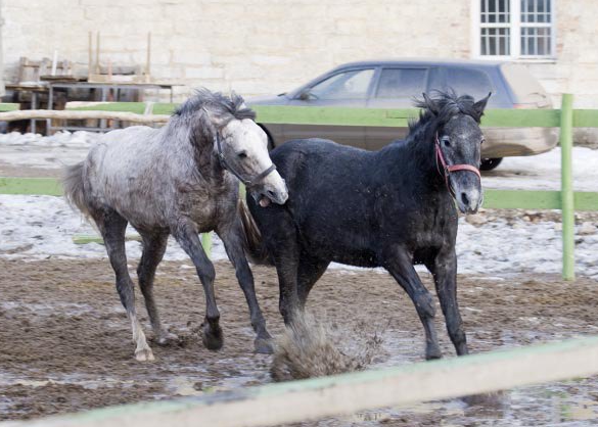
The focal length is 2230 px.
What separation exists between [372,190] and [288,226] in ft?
2.87

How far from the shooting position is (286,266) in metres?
13.3

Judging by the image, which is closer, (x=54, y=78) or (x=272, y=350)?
(x=272, y=350)

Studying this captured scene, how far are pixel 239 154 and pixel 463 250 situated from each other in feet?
28.7

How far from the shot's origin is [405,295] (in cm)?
1720

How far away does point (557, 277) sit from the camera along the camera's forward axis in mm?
19020

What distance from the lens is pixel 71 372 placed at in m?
12.6

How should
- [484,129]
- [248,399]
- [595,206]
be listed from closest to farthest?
[248,399]
[595,206]
[484,129]

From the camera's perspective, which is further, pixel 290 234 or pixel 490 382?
pixel 290 234

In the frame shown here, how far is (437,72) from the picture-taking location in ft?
104

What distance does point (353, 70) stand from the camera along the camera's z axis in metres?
32.7

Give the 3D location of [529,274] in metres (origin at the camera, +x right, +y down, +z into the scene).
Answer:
(2.00, 0.53, 19.40)

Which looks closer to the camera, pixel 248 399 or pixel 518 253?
pixel 248 399

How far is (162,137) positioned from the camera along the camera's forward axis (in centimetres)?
1348

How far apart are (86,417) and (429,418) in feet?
20.6

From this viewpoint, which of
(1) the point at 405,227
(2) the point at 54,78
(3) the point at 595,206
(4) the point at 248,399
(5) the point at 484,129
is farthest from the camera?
(2) the point at 54,78

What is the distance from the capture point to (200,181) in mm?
12834

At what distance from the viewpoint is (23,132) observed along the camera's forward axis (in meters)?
41.9

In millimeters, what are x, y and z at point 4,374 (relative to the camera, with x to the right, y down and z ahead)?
(-1637, 895, 12403)

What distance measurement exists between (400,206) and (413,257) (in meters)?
0.31

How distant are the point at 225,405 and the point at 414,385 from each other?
18.8 inches

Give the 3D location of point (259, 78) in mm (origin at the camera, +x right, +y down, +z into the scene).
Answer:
(-760, -2582, 42521)

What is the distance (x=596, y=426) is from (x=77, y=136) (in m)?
29.7
